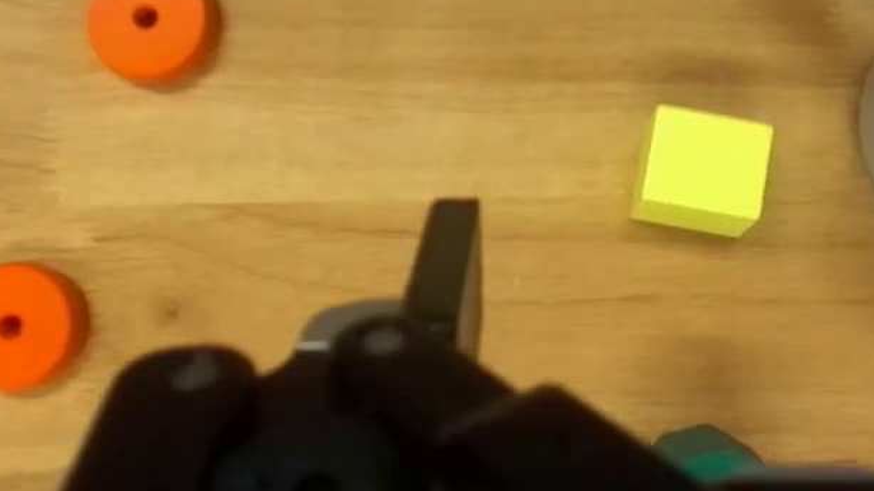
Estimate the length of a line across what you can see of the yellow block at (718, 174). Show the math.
Actual span ≈ 3.6 cm
Edge pixels: (640, 161), (765, 183)
Apparent span = √((765 − 640)² + (183 − 161)²) = 127 px
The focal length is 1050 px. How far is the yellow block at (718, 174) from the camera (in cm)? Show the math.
Distance from the camera = focal length × actual span ÷ apparent span = 1050 × 3.6 ÷ 127 = 29.8 cm
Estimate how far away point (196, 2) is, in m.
0.314
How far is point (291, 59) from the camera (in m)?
0.323
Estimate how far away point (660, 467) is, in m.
0.089
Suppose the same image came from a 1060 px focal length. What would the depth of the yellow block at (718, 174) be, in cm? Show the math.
Distance from the camera = focal length × actual span ÷ apparent span = 1060 × 3.6 ÷ 127 = 30.0 cm
